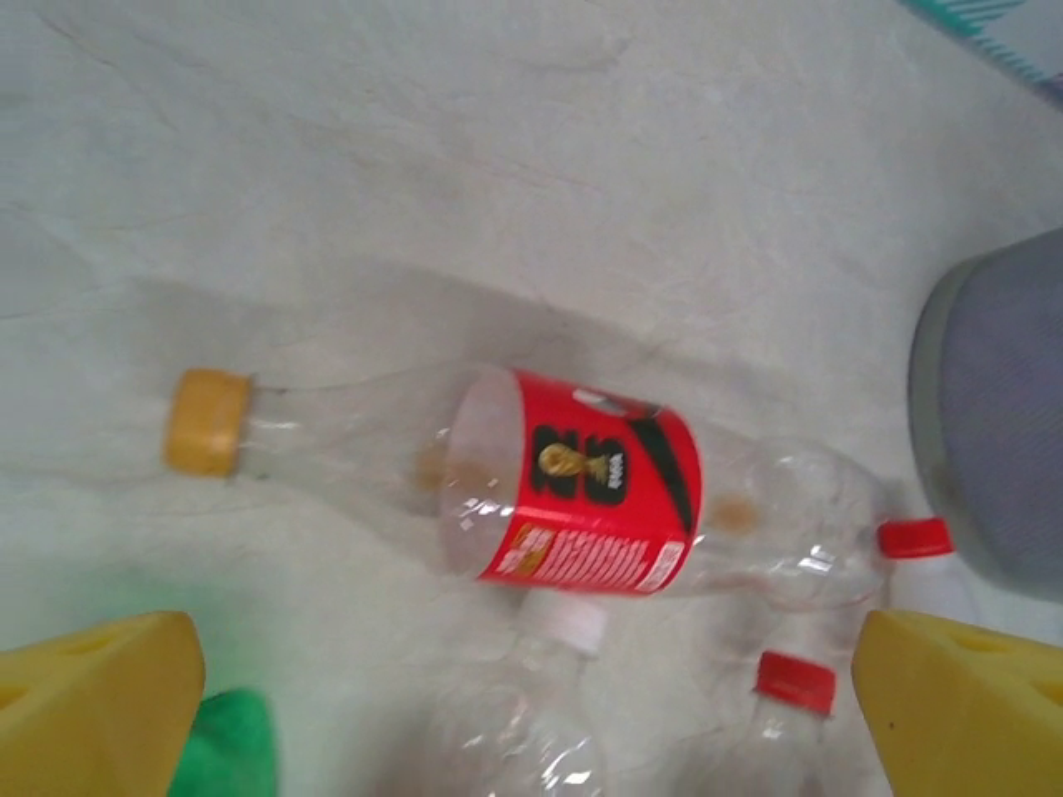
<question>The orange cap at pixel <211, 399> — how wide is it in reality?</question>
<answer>Approximately 0.018 m</answer>
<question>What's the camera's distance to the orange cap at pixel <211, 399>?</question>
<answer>Approximately 0.173 m</answer>
